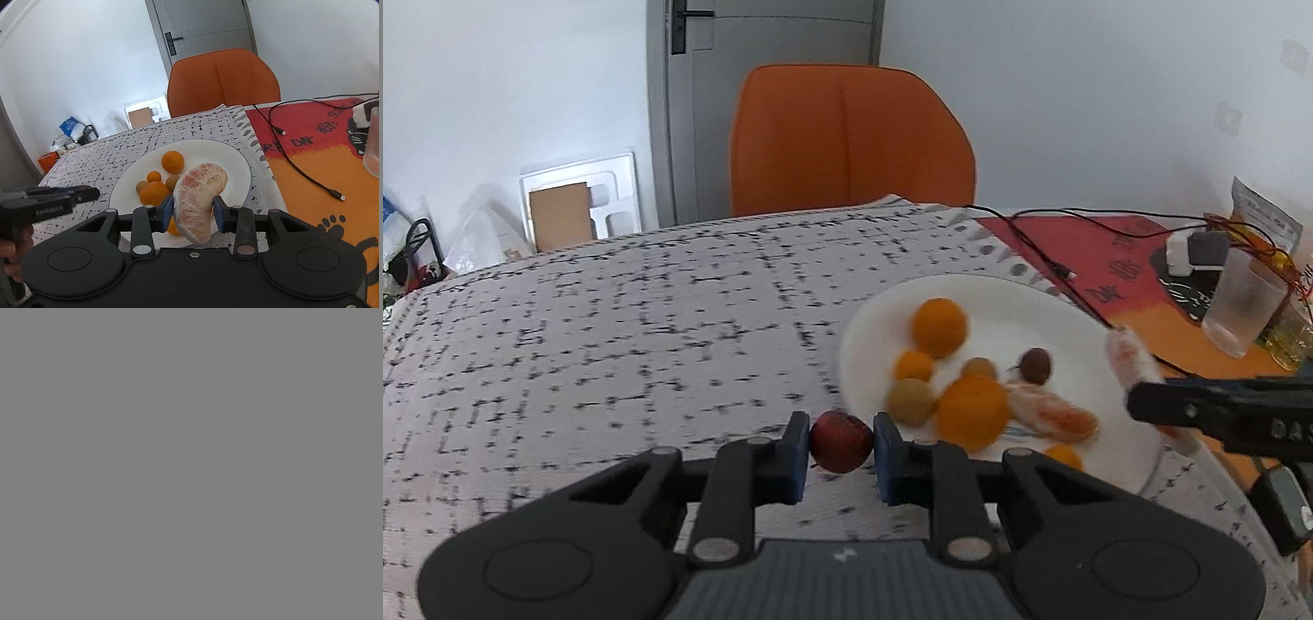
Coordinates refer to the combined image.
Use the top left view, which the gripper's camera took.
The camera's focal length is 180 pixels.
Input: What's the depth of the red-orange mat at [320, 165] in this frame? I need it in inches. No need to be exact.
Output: The depth of the red-orange mat at [320, 165] is 10 inches.
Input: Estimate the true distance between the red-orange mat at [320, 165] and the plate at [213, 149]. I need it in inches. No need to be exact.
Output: Straight-line distance, the red-orange mat at [320, 165] to the plate at [213, 149]: 7 inches.
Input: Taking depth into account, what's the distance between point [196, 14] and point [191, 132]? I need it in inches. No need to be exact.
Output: Point [191, 132] lies at a distance from point [196, 14] of about 57 inches.
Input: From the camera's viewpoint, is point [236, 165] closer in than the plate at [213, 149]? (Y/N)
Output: Y
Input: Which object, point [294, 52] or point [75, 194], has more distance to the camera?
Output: Between point [294, 52] and point [75, 194], the more distant from the lens is point [294, 52].
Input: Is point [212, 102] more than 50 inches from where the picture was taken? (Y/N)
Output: N
